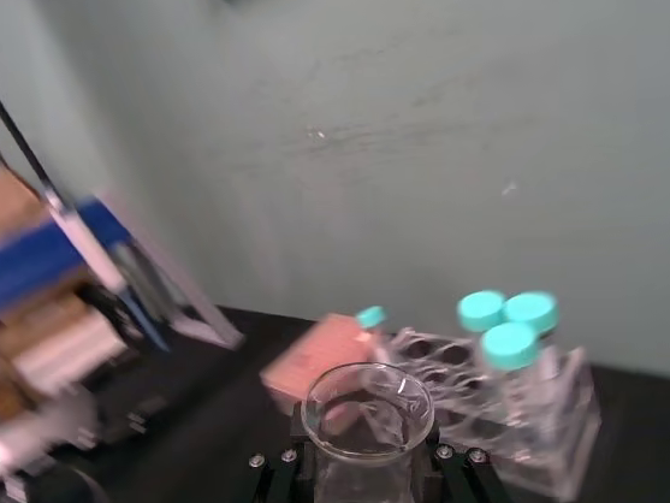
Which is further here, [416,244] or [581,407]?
[416,244]

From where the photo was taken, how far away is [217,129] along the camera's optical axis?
1.010 metres

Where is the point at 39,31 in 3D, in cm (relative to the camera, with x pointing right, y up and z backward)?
(-84.5, 62.8, -132.2)

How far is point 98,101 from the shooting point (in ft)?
4.202

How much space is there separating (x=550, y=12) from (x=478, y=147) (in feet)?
0.604

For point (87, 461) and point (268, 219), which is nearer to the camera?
point (87, 461)

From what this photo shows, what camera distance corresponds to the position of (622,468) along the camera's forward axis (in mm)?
358

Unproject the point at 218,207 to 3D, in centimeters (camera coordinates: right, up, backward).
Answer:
(-28.0, 10.5, -113.2)

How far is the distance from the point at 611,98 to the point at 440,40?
22.5cm

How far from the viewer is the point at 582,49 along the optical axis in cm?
54.0

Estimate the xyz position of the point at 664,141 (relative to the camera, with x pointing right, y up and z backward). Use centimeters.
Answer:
(36.7, 12.3, -52.8)

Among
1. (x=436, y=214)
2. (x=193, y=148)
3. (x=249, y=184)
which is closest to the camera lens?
(x=436, y=214)

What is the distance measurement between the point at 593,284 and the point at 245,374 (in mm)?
474

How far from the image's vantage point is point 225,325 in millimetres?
594

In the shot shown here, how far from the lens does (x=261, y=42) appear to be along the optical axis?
2.725 ft

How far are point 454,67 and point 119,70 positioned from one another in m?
0.882

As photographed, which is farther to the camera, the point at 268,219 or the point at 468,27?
the point at 268,219

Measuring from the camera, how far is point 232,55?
2.914 feet

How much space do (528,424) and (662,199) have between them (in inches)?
13.99

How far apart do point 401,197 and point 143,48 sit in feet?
2.324

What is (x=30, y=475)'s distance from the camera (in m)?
0.446

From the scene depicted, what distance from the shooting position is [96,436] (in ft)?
1.552

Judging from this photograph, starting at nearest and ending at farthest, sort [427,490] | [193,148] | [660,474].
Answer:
[427,490], [660,474], [193,148]
